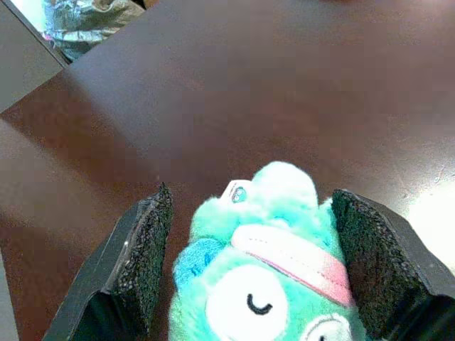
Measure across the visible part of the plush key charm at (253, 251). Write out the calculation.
True size ≈ 5.6 cm
Endpoints: (182, 251), (341, 251)
Size in the image = 341 - 182 = 159 px
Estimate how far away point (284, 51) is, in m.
0.200
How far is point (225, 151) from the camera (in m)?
0.166
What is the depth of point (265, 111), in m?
0.174
